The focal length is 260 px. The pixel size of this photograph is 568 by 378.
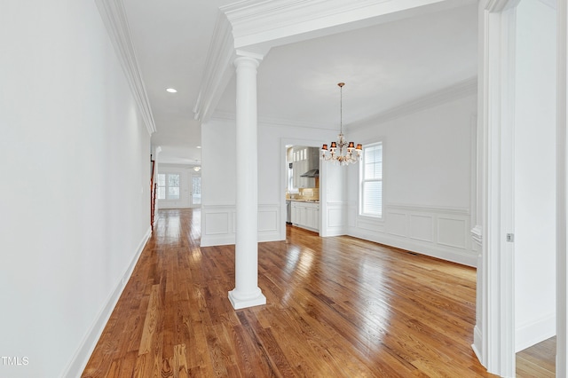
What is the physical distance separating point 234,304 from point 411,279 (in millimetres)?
2185

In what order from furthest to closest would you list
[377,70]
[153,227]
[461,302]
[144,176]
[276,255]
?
[153,227] > [144,176] > [276,255] > [377,70] > [461,302]

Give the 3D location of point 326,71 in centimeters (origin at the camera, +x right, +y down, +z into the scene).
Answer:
(55, -154, 342)

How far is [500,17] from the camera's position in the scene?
5.14 ft

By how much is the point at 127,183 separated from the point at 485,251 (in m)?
3.66

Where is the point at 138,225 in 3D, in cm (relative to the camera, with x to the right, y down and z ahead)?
(-243, 62, 437)

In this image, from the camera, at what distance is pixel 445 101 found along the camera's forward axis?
418cm

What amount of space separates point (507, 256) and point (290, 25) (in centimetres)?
232

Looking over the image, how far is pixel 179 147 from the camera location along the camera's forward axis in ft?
30.3

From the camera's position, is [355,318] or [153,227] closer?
[355,318]

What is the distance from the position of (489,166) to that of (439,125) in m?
3.16

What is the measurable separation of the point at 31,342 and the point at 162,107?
4626mm

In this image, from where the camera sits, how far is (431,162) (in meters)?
4.44

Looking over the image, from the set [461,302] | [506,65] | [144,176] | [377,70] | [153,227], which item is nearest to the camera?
[506,65]

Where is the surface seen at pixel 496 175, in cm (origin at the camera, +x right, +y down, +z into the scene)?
(126, -8, 155)

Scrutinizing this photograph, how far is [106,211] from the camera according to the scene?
228 cm

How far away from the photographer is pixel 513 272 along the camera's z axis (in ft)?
5.00

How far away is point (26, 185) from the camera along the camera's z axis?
105cm

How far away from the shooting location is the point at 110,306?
231cm

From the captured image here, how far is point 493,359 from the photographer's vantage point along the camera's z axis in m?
1.56

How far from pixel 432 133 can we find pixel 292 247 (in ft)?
10.5

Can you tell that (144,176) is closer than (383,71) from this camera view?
No
